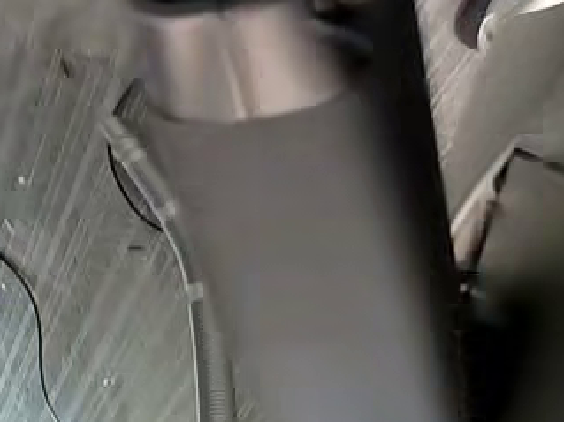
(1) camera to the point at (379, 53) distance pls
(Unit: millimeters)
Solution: around 47mm
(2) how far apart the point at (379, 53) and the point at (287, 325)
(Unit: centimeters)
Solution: around 3.4cm
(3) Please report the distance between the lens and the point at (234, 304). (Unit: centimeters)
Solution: around 6.3cm
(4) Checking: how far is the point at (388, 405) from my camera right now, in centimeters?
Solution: around 7.1cm
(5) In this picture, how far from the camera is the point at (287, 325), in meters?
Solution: around 0.065m
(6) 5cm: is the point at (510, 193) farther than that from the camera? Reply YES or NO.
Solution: YES
